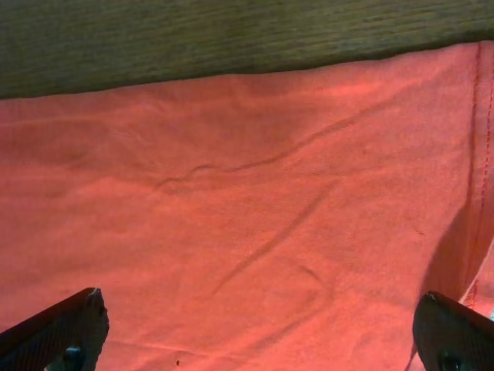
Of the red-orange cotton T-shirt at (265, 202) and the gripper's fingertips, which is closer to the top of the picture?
the red-orange cotton T-shirt at (265, 202)

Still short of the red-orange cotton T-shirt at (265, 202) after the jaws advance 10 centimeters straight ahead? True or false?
false

